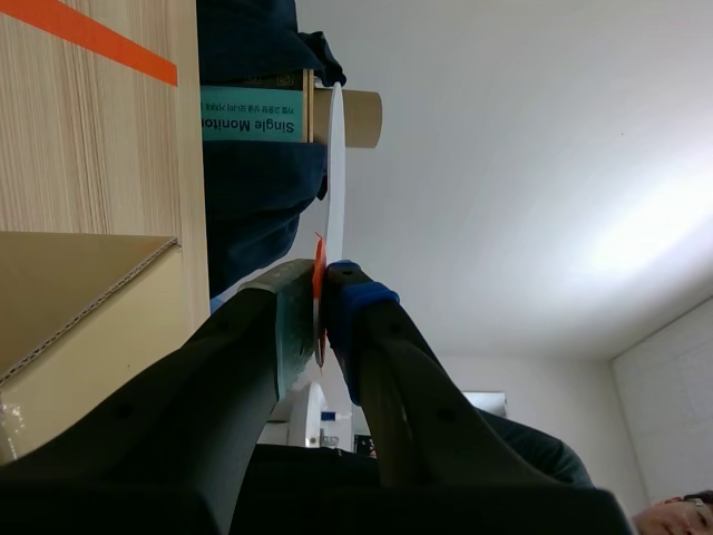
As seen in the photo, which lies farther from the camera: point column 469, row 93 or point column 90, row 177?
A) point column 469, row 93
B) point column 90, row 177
A

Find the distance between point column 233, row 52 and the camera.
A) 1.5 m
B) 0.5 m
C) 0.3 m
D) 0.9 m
B

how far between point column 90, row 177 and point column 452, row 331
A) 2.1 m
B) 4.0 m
A

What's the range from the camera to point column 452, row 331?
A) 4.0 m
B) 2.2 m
B

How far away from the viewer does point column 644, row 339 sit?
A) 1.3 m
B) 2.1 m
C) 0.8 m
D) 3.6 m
B

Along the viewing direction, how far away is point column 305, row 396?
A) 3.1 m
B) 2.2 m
B

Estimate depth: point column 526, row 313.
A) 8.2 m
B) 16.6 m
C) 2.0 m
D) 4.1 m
C

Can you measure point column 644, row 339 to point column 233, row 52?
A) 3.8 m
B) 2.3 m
B

